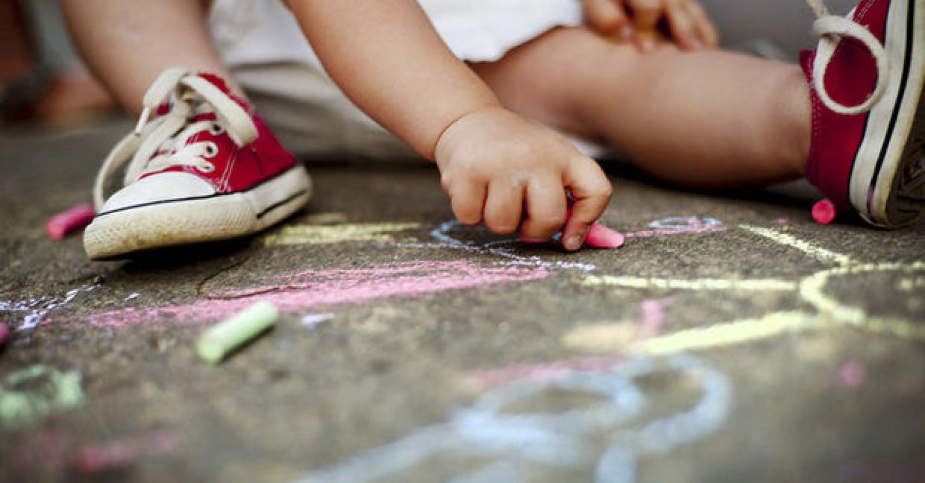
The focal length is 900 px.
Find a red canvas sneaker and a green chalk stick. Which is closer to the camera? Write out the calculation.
Red canvas sneaker: at (192, 172), depth ~ 46.4 cm
Green chalk stick: at (236, 331), depth ~ 35.4 cm
Depths: 35.4 < 46.4
Closer to the camera: green chalk stick
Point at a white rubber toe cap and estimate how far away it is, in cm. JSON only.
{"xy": [158, 190], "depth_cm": 44.0}
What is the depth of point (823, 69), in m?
0.44
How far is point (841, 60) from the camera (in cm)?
44.1
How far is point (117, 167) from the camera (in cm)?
51.4
